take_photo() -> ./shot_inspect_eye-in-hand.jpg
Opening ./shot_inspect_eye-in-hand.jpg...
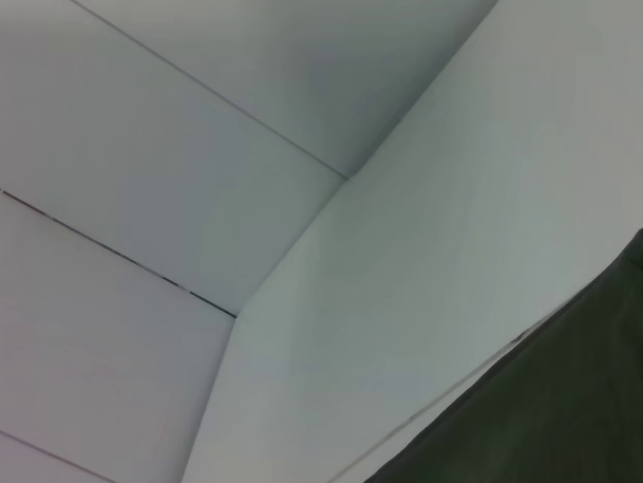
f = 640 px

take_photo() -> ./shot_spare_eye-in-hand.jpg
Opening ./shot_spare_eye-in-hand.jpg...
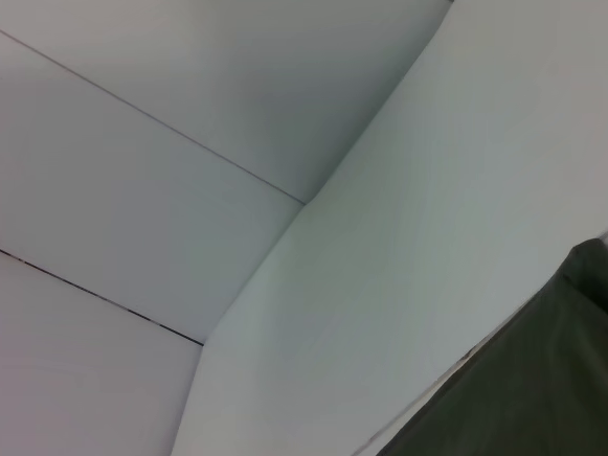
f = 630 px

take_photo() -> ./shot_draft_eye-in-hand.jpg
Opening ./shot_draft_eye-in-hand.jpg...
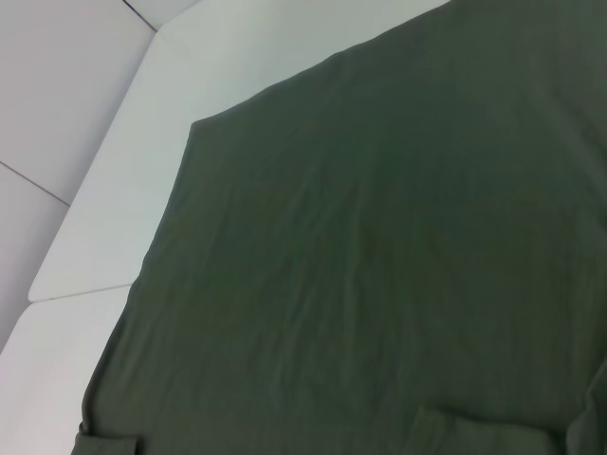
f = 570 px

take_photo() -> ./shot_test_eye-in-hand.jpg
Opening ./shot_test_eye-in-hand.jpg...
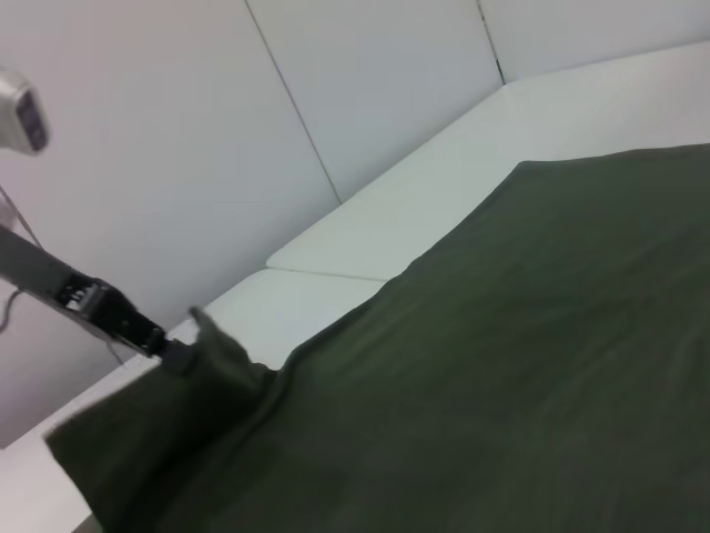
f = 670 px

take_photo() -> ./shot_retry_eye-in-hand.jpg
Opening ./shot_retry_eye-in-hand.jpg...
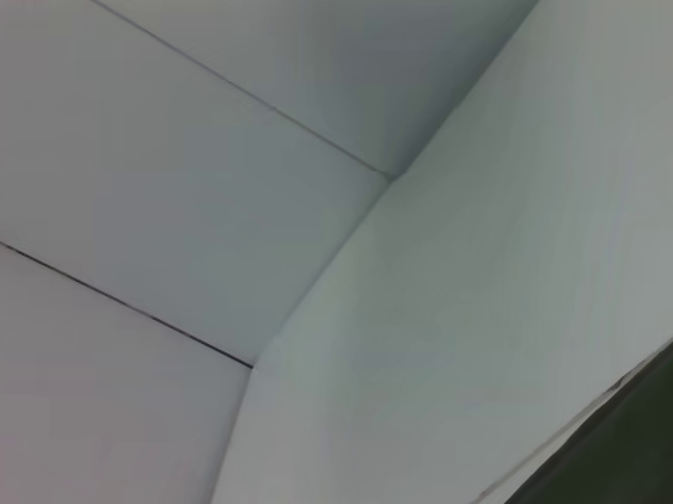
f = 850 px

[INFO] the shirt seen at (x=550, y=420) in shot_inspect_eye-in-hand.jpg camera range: 345 millimeters
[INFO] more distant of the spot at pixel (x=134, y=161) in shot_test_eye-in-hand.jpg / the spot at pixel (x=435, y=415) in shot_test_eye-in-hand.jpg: the spot at pixel (x=134, y=161) in shot_test_eye-in-hand.jpg
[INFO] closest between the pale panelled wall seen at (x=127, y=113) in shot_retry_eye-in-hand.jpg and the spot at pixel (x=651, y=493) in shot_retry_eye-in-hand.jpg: the spot at pixel (x=651, y=493) in shot_retry_eye-in-hand.jpg
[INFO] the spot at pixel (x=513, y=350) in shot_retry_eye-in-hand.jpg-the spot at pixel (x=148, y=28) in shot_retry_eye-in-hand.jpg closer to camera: the spot at pixel (x=513, y=350) in shot_retry_eye-in-hand.jpg
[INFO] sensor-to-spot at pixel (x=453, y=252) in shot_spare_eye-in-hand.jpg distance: 533 millimeters
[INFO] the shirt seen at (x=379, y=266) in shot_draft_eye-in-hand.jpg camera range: 448 millimeters
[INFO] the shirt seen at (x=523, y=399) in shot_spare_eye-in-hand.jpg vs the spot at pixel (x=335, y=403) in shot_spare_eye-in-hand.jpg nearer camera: the shirt seen at (x=523, y=399) in shot_spare_eye-in-hand.jpg
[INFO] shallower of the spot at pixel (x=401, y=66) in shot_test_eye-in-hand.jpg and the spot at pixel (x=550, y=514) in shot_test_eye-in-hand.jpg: the spot at pixel (x=550, y=514) in shot_test_eye-in-hand.jpg
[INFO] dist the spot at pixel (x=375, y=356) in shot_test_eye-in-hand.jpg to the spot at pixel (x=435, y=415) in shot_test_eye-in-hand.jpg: 117 millimeters
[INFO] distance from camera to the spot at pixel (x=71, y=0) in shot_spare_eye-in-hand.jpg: 897 millimeters
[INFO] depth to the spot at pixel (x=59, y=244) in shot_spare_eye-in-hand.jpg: 1150 millimeters
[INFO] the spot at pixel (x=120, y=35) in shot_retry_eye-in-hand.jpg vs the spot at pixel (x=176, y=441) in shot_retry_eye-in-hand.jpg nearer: the spot at pixel (x=120, y=35) in shot_retry_eye-in-hand.jpg
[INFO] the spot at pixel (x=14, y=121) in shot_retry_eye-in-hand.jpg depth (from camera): 1072 millimeters
